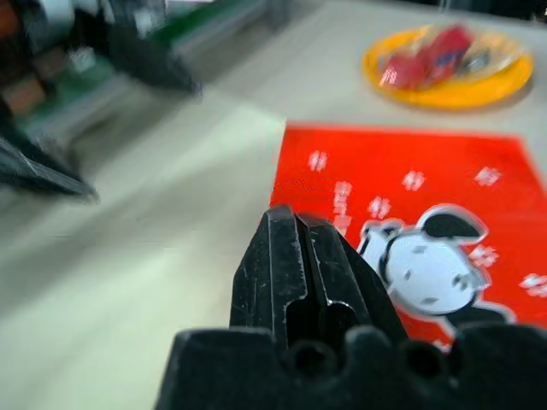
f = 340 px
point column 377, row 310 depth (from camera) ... 2 inches
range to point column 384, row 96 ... 17 inches
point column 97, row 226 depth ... 13 inches
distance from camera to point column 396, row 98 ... 16 inches
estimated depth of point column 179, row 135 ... 16 inches
